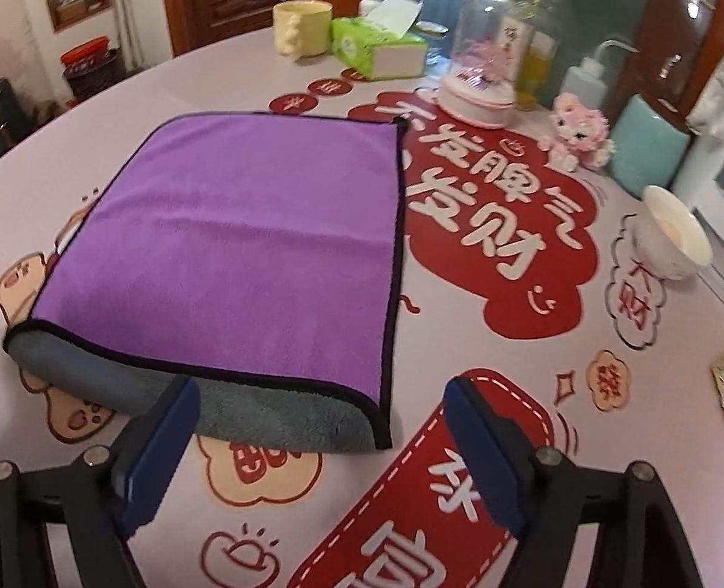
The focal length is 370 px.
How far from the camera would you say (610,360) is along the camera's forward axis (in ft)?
0.87

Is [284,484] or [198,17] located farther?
[198,17]

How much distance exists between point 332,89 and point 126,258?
347 mm

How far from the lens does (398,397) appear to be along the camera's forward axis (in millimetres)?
233

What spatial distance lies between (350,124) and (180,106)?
23.1 centimetres

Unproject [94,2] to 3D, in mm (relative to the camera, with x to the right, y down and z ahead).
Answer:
(-1109, -1266, 875)

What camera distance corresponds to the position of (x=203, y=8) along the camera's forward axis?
95.7 centimetres

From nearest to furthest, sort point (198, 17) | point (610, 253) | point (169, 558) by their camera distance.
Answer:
point (169, 558), point (610, 253), point (198, 17)

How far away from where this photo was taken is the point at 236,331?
0.785ft

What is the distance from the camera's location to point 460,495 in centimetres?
20.1

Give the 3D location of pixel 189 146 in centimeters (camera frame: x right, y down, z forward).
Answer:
(-18.1, -15.8, 33.9)

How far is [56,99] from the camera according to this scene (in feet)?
3.38

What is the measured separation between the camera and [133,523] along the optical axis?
5.8 cm

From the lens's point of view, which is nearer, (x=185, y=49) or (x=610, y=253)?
(x=610, y=253)

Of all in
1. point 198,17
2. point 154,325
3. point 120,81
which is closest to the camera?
point 154,325

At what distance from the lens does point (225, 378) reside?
21.1cm

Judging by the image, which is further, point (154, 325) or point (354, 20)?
point (354, 20)

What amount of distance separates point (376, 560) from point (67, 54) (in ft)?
5.39

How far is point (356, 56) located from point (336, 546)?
0.57 m

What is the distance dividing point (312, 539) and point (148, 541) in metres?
0.10

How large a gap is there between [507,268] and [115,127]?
0.49 metres

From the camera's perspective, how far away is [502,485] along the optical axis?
76 mm

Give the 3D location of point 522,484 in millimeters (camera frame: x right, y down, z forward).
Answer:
(37, 43, 69)
